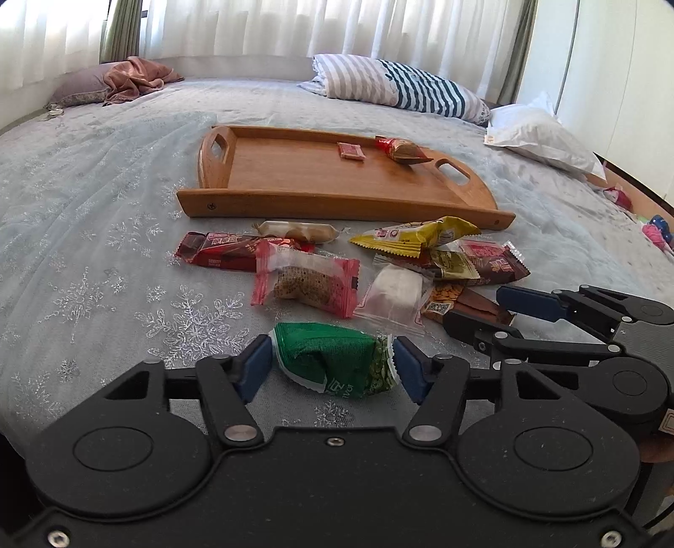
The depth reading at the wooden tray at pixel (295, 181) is 33.5 centimetres.
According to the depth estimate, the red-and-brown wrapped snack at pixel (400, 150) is 43.0 centimetres from the camera.
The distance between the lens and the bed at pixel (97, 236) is 20.6 centimetres.
